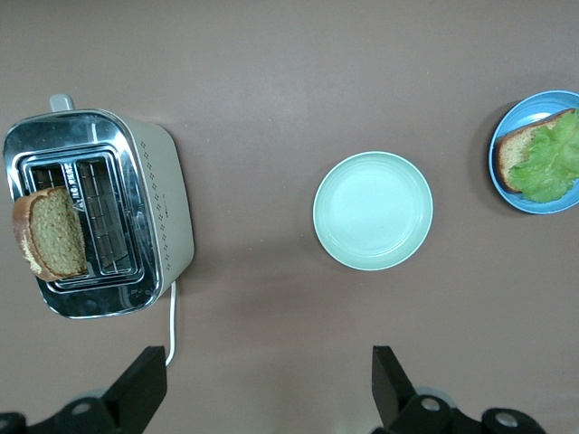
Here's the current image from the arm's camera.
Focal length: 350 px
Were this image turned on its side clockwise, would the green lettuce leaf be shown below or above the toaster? below
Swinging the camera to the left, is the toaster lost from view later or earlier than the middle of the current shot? later
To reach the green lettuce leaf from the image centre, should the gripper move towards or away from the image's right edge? towards
